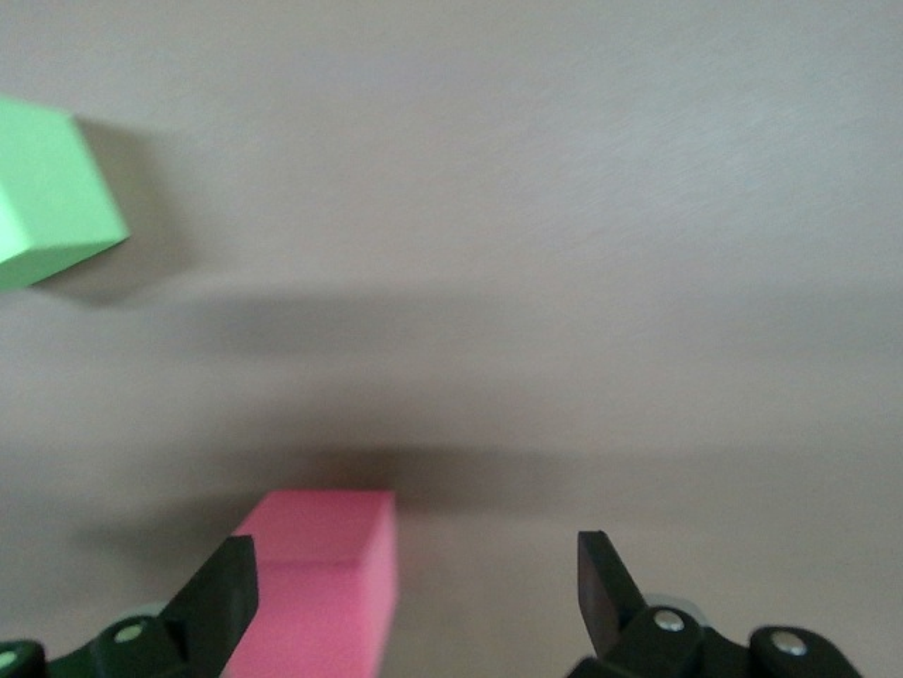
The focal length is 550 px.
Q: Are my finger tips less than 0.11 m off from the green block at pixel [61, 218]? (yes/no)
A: no
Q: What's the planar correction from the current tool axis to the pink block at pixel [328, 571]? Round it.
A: 4 cm left, 4 cm down
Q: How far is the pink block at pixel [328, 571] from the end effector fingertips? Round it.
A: 7 cm
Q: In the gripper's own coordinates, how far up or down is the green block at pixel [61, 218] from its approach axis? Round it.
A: 10 cm up
